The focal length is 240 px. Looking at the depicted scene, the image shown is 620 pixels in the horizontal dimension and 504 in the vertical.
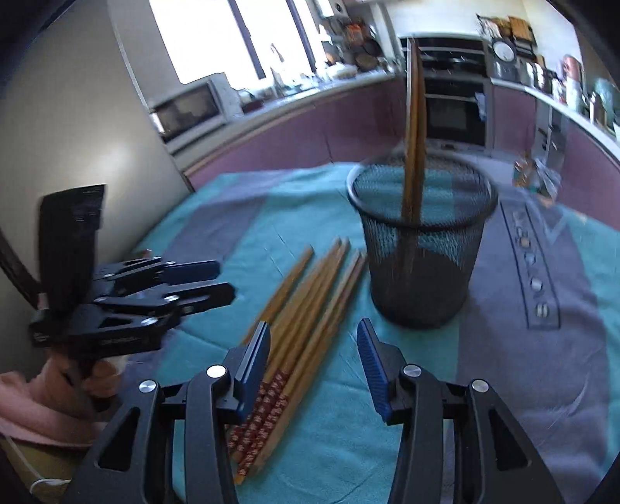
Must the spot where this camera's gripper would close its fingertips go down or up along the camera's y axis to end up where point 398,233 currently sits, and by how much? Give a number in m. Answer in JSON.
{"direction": "up", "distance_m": 0.053}

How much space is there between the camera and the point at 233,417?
63mm

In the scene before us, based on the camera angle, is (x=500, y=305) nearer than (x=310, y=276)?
Yes

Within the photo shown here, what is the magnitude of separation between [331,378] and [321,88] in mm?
1297

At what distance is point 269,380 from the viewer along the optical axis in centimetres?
16.6

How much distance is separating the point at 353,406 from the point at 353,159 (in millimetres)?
1446

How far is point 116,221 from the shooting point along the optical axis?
39.8 cm

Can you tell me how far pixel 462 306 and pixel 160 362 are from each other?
299mm

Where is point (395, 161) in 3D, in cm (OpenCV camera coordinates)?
(6.1, -7.8, 15.3)

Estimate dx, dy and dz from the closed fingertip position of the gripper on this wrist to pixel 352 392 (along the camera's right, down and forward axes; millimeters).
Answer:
(28, 50, 20)

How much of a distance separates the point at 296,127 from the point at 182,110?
49.4 cm

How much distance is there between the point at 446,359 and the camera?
143 millimetres

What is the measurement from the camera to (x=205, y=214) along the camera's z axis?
0.40 m

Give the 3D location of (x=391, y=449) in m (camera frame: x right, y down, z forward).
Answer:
(0.051, 0.114, 0.113)

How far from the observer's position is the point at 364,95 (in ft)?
4.19

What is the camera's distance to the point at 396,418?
6.4 centimetres

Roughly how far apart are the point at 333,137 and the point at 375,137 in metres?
0.61

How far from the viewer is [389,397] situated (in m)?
0.07

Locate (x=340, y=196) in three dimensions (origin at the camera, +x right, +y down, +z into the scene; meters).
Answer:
(0.039, -0.095, 0.304)

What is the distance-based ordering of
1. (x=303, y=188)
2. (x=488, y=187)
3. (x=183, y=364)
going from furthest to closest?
1. (x=303, y=188)
2. (x=183, y=364)
3. (x=488, y=187)

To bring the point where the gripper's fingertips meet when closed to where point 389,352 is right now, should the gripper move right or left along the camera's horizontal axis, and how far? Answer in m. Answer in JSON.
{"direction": "right", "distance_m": 0.031}

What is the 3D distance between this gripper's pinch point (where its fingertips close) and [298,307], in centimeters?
8.0

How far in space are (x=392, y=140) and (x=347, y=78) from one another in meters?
0.69

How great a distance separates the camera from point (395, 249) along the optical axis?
11.6 cm

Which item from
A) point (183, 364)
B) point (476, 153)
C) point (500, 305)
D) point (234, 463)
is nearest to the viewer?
point (234, 463)

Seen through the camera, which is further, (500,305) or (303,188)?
(303,188)
